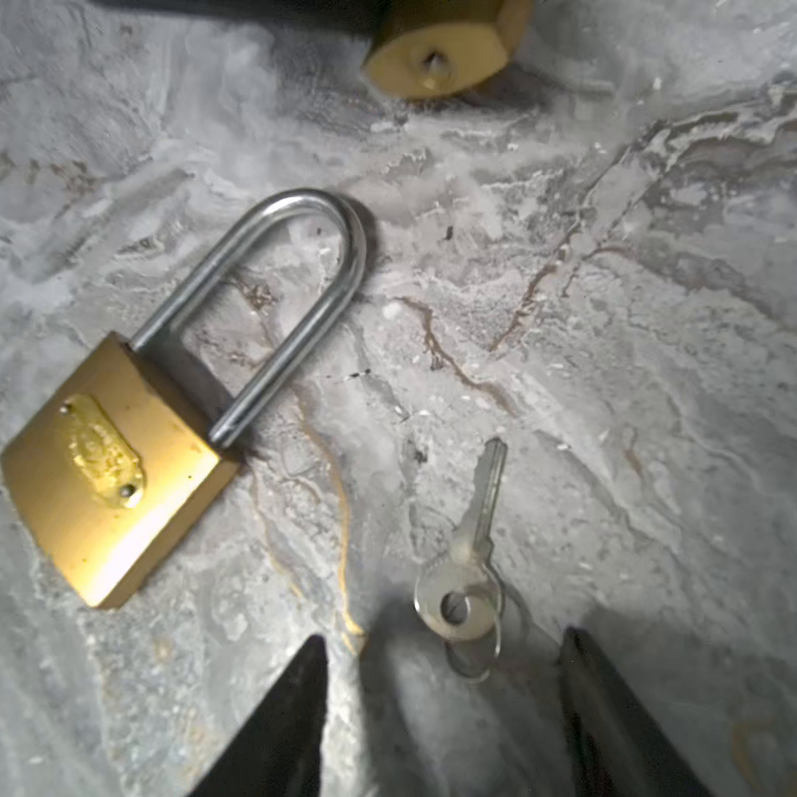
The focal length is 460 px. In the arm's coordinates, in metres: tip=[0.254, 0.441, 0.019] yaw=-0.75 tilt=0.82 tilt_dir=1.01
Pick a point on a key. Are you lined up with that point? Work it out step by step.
Key: pixel (470, 554)
Where the gripper would land if it went straight down: (449, 651)
Gap right in the picture ≈ 0.005 m
Gap up in the picture ≈ 0.020 m
Picture right, in the arm's axes = (cos(yaw), sin(yaw)) = (cos(-0.75), sin(-0.75)) = (0.732, -0.682)
Picture up, in the arm's axes = (-sin(yaw), cos(yaw)) = (0.682, 0.732)
Move = gap right × picture right + gap up × picture up = 0.005 × (0.732, -0.682) + 0.020 × (0.682, 0.732) = (0.017, 0.011) m
New position = tip + move = (0.254, 0.441) + (0.017, 0.011) = (0.271, 0.452) m
Length of the move = √(0.017² + 0.011²) = 0.02025 m
Lined up (within 0.02 m)? 0.02025 ≥ 0.02, so no
